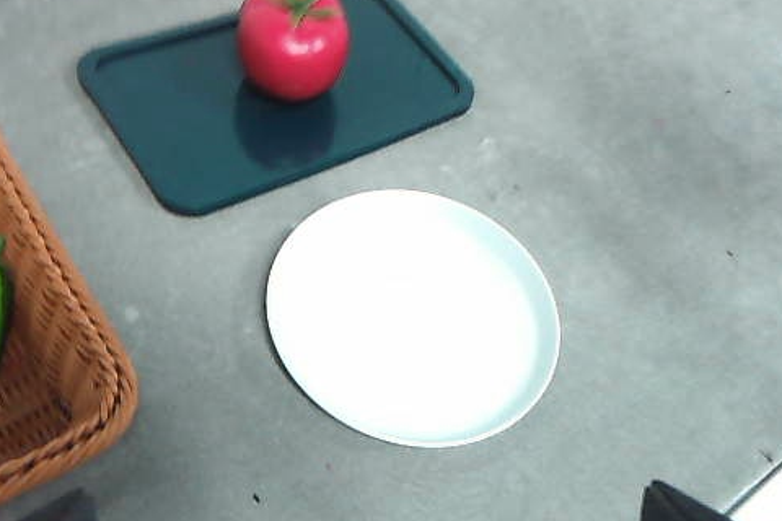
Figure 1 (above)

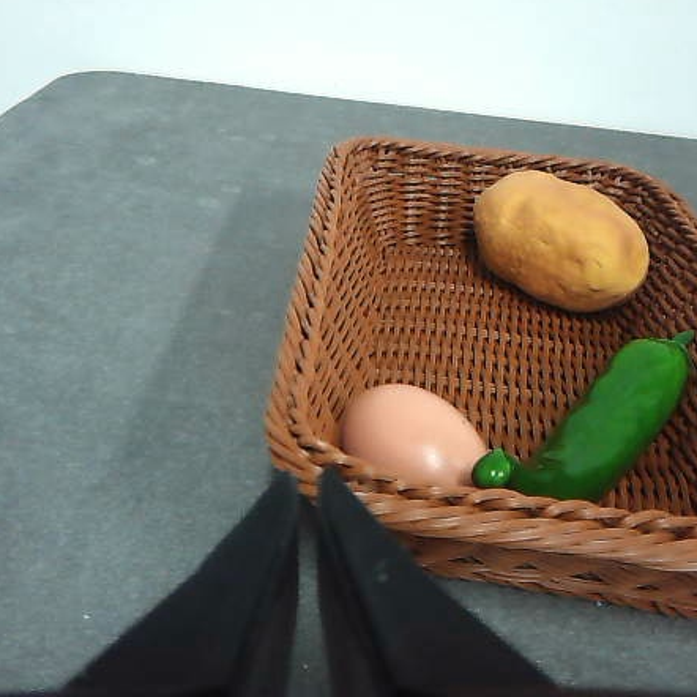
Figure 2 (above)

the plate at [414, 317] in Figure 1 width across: 189 millimeters
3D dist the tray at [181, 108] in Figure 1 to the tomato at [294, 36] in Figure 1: 96 millimeters
